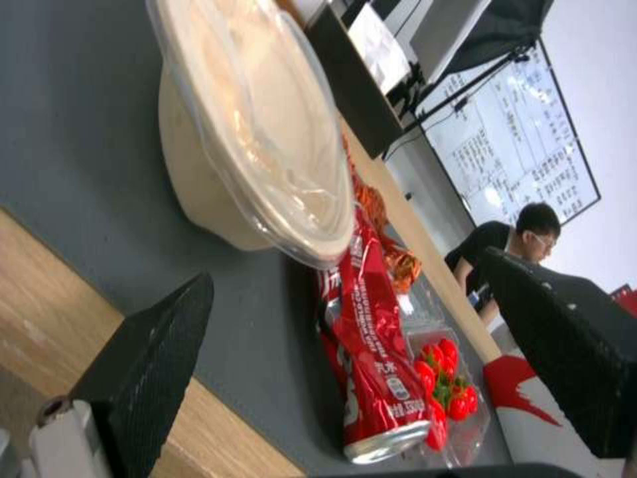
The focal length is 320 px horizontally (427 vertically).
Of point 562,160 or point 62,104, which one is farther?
point 562,160

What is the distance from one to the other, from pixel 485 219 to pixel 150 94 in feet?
9.926

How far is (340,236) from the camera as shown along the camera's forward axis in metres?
0.171

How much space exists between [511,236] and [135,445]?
2.368 metres

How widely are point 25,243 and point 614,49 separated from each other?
3.206m

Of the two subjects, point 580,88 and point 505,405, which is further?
point 580,88

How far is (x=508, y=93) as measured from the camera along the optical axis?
92.94 inches

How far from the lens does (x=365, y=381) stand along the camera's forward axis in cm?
18.0

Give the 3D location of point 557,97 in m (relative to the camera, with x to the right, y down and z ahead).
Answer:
(1.771, -0.794, 2.349)

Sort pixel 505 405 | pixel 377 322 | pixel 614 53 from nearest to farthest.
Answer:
1. pixel 377 322
2. pixel 505 405
3. pixel 614 53

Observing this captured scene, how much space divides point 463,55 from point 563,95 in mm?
1793

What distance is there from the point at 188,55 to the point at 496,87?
8.962ft

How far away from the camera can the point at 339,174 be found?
0.208 metres

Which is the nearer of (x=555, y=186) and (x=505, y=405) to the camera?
(x=505, y=405)

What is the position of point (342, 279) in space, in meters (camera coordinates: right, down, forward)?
(0.017, 0.019, 0.219)

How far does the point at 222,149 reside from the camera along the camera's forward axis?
0.120 m

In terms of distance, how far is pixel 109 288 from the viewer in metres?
0.133

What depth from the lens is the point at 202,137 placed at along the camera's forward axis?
12.1 cm

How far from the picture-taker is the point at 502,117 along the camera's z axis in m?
2.433

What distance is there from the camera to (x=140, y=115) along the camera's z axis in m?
0.190

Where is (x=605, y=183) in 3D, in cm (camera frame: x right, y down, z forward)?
(234.4, -35.4, 259.4)

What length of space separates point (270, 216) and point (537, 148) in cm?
300.4

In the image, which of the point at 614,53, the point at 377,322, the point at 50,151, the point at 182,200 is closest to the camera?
the point at 50,151
